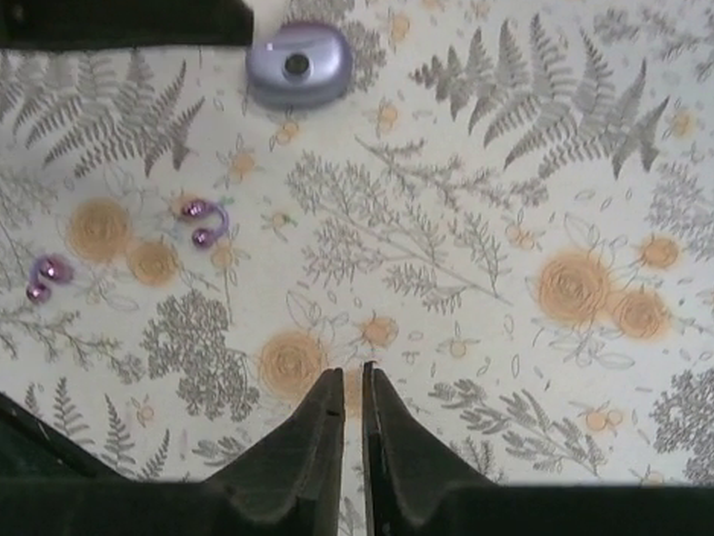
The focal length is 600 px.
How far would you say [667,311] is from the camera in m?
0.348

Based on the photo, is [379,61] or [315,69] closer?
[315,69]

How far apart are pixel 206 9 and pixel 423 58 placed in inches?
8.08

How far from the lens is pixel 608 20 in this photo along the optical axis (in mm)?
380

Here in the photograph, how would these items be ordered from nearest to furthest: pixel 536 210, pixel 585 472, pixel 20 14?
pixel 20 14
pixel 585 472
pixel 536 210

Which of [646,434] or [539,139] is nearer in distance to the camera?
[646,434]

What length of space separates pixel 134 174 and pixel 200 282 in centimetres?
8.1

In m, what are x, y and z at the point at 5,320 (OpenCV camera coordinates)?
(-0.215, 0.032, 0.363)

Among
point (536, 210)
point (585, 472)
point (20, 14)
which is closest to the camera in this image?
point (20, 14)

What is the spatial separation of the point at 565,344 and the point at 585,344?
1.2 cm

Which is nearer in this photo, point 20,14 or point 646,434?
point 20,14

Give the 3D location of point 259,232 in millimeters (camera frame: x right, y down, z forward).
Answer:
(-59, -21, 366)

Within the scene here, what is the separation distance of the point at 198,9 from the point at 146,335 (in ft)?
0.702

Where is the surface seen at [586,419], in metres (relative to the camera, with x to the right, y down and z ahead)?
(0.133, 0.088, 0.339)

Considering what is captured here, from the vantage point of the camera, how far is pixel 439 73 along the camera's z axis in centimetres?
37.8

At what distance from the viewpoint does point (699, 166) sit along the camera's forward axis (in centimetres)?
36.2

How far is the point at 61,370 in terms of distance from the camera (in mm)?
356

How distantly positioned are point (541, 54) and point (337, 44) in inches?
5.02

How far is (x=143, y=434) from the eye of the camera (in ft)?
1.141

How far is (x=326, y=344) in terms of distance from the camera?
1.157 feet

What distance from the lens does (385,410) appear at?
108 millimetres

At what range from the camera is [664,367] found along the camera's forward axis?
1.123ft

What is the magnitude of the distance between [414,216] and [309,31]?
0.408ft
